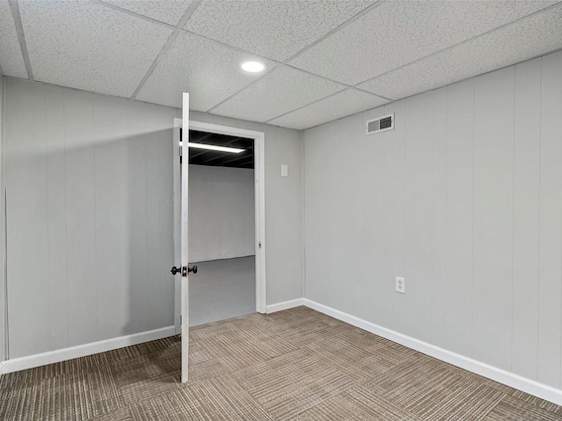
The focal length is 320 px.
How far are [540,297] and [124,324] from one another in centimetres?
352

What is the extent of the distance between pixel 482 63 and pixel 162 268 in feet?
11.0

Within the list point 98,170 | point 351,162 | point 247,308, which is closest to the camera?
point 98,170

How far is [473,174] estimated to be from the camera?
8.23 feet

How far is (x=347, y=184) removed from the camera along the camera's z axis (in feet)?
12.1

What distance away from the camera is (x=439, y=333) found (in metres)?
2.75

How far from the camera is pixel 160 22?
1814 mm

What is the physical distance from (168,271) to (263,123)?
6.83 ft

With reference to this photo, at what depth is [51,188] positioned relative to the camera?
2.84 meters

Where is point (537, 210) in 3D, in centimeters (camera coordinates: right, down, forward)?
(180, 0, 215)

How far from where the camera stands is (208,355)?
9.63 feet

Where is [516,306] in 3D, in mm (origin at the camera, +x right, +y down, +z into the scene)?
(1732, 707, 2259)

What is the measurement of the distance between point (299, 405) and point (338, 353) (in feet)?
2.78

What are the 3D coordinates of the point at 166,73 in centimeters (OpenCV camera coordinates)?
(-89, -108, 254)

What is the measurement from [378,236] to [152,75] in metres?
2.57

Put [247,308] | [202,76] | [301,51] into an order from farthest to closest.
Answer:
[247,308] > [202,76] > [301,51]

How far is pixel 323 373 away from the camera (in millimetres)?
2554

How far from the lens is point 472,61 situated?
2.22 meters

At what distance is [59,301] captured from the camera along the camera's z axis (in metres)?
2.87

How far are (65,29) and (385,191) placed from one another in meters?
2.82

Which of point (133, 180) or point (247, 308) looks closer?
point (133, 180)

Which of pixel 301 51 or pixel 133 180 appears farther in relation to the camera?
pixel 133 180

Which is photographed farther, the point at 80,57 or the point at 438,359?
the point at 438,359
